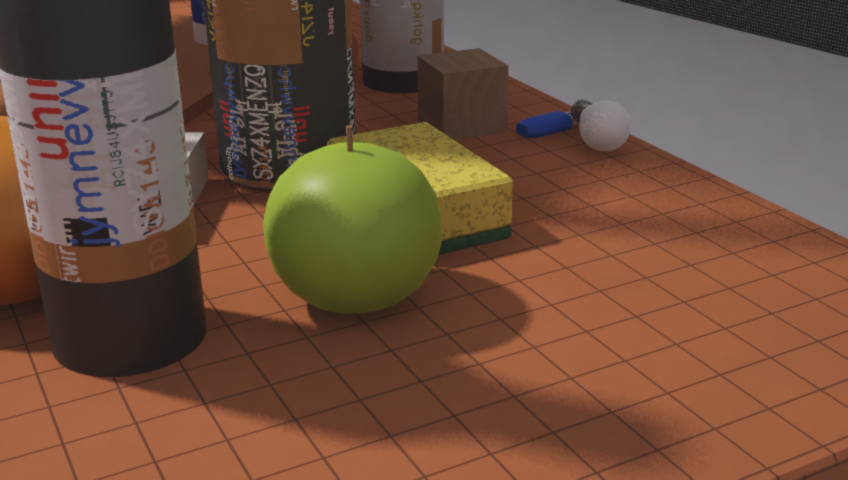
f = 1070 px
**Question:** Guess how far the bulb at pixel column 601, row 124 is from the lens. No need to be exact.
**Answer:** Around 0.59 metres.

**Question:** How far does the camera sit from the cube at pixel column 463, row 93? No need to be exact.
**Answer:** Around 0.61 metres.

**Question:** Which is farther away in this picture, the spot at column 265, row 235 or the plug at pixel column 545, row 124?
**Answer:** The plug at pixel column 545, row 124.

